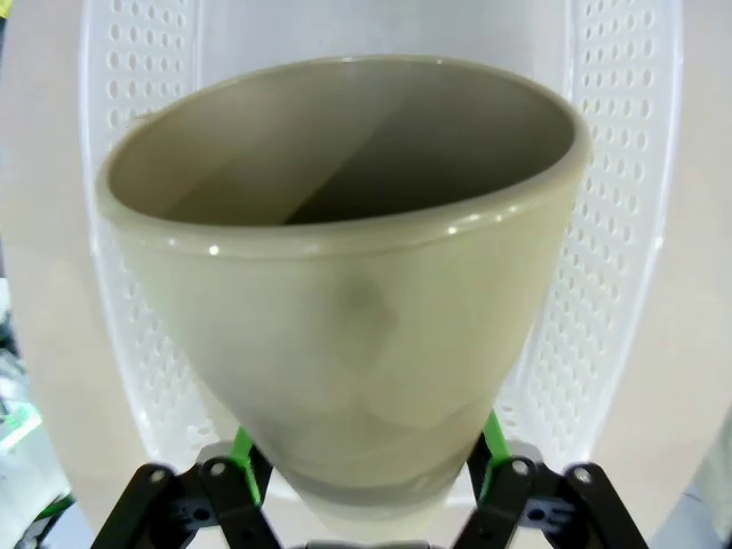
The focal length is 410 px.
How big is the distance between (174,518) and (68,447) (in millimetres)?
325

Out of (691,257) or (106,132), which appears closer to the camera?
(106,132)

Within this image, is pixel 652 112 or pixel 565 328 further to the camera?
pixel 565 328

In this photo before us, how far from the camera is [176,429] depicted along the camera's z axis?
0.643ft

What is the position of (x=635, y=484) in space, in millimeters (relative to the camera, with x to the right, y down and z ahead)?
(217, 159, 260)

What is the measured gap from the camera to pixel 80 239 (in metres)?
0.225

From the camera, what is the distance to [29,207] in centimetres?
22.1

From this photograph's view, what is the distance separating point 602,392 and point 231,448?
14.1cm

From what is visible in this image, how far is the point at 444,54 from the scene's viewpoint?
17.8 cm

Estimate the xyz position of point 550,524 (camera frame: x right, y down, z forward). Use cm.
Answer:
(4.7, 6.1, 8.8)

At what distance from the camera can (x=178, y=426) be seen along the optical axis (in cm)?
19.8

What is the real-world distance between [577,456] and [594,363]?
0.147 ft

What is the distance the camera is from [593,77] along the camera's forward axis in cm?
15.5

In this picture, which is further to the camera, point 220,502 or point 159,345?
point 159,345

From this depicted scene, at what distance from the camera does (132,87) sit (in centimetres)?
13.7

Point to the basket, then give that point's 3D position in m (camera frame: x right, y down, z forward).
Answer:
(623, 170), at (0.101, -0.046, 0.138)

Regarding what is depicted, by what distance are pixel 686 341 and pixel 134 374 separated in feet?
1.061

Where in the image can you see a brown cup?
(342, 287)

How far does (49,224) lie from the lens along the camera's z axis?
224mm
